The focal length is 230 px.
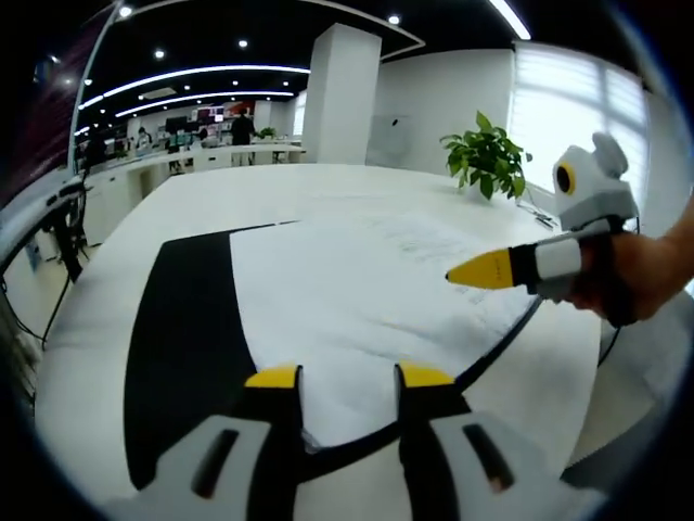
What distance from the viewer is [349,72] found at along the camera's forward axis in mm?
2140

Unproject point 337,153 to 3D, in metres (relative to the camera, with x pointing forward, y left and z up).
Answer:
(2.690, 0.142, 1.357)

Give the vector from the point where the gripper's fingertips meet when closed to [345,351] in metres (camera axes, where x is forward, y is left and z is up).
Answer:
(0.035, 0.006, -0.005)

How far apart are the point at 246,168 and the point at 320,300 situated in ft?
2.73

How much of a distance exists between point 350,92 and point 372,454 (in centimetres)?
313.3

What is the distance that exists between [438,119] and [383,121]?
0.96m

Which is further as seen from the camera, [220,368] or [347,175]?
[347,175]

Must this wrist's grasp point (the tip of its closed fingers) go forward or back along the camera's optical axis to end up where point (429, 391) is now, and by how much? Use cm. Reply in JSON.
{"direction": "back", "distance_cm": 4.2}

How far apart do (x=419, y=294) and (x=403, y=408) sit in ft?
0.50

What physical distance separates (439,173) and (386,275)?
9.588 feet

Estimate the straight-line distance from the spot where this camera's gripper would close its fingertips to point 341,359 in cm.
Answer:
3.1

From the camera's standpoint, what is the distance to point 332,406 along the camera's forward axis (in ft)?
0.37

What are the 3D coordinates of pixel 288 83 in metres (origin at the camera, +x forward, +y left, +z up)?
(4.927, 1.720, 5.078)

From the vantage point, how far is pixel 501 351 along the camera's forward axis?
0.16 m

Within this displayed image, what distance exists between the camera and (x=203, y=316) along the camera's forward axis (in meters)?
0.16

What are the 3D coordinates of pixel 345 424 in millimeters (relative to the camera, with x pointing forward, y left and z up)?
(104, 2, -92)

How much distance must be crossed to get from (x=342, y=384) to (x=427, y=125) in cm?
334.8

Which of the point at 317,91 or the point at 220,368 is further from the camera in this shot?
the point at 317,91

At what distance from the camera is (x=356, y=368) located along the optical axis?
5.46 inches

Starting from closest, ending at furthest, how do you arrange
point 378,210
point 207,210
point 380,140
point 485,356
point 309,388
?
1. point 309,388
2. point 485,356
3. point 207,210
4. point 378,210
5. point 380,140

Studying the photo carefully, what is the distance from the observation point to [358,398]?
0.12m

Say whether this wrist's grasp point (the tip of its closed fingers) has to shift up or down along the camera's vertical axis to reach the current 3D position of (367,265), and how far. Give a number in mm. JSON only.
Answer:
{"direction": "up", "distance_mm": 53}

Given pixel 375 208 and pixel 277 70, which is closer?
pixel 375 208

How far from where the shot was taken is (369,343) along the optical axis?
158 mm

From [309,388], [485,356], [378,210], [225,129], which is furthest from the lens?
[225,129]

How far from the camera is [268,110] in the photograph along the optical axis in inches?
219.44

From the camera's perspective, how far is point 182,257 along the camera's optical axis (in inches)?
8.98
